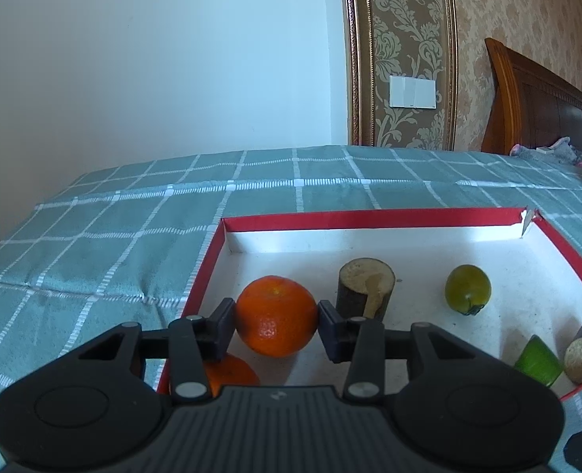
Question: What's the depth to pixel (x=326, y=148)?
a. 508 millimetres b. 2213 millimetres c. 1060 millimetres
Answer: a

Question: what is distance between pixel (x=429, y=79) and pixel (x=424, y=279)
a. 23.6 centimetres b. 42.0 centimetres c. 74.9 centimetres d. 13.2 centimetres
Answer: c

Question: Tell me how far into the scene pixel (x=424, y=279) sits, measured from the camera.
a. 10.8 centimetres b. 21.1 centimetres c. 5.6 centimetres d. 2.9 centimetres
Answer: b

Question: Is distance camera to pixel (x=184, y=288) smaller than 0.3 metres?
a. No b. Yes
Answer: b

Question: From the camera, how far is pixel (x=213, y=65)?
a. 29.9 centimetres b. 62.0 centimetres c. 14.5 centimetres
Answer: b

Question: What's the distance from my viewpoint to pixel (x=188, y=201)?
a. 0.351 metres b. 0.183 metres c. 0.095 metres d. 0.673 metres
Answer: a

